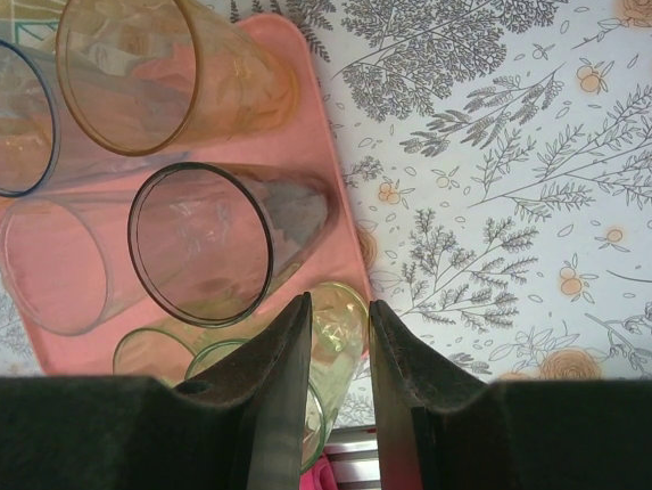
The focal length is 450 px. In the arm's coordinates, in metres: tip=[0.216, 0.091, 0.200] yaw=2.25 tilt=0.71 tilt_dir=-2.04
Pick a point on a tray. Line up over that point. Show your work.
Tray: pixel (303, 144)
Spot straight below the gripper: (429, 220)
Error right in the image ≈ -0.095 m
Error up in the image ≈ 0.053 m
Image right, in the arm's axes = (cos(yaw), sin(yaw)) = (cos(2.25), sin(2.25)) = (-0.628, 0.778)
Image up, in the arm's axes = (-sin(yaw), cos(yaw)) = (-0.778, -0.628)
Move = error right × image right + error up × image up = -0.095 × (-0.628, 0.778) + 0.053 × (-0.778, -0.628) = (0.018, -0.107) m
Goal = tip + move = (0.216, 0.091) + (0.018, -0.107) = (0.234, -0.016) m
Distance to move = √(0.018² + (-0.107)²) = 0.109 m
Lined up before moving (within 0.02 m)? 0.109 ≥ 0.02, so no
